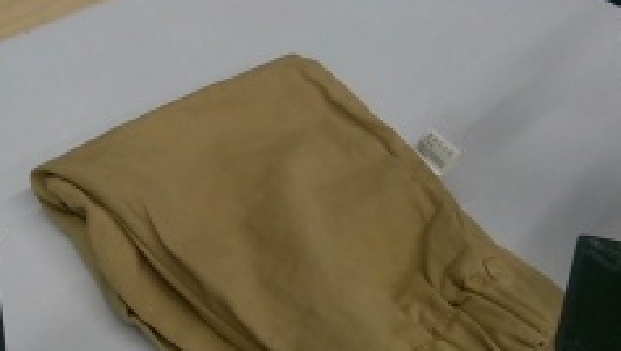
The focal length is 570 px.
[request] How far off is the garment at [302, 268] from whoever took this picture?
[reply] 235 millimetres.
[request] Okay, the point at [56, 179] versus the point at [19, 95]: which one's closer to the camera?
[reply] The point at [56, 179].
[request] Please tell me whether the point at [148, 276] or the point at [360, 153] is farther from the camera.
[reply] The point at [360, 153].
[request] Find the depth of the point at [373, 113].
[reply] 335 millimetres.
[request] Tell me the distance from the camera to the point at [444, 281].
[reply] 251 millimetres.
